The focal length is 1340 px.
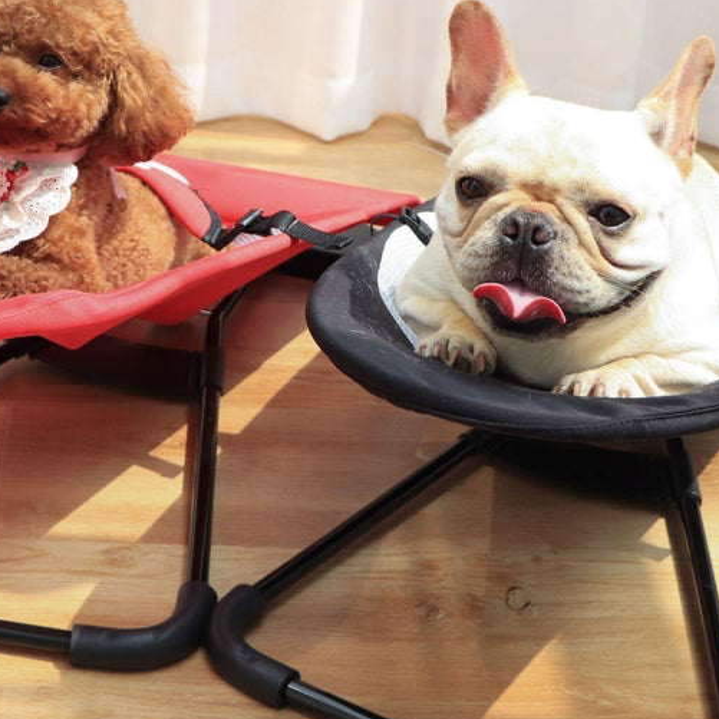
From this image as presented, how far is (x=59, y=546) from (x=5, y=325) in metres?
0.29

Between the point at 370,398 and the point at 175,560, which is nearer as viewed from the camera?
the point at 175,560

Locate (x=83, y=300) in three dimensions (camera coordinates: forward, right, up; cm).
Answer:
(135, -28, 6)

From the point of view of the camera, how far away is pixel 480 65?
133cm

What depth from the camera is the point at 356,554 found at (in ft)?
4.90

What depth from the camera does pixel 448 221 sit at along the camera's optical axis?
1.28 metres

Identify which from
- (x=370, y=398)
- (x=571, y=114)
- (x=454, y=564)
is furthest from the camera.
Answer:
(x=370, y=398)

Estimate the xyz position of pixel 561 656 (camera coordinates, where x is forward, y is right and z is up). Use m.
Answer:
(1.38, 0.20, -0.30)

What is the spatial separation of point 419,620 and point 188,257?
0.57 metres

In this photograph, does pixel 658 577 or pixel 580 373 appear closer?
pixel 580 373

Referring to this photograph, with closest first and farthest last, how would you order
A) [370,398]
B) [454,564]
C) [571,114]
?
[571,114] → [454,564] → [370,398]

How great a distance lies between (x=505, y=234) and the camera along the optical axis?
1.20m

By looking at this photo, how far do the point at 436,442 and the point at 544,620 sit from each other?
33 centimetres

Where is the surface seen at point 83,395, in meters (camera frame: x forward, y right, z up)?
(1.71, -0.35, -0.05)

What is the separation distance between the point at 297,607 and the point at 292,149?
52.4 inches

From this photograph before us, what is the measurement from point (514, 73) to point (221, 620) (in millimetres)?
614

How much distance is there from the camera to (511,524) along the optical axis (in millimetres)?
1560

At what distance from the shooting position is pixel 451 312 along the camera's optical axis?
135 centimetres

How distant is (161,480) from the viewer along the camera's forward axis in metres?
1.58

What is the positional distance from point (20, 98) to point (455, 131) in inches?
17.5

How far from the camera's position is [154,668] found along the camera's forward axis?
1309 millimetres

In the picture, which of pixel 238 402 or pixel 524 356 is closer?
pixel 524 356

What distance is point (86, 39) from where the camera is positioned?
1373mm
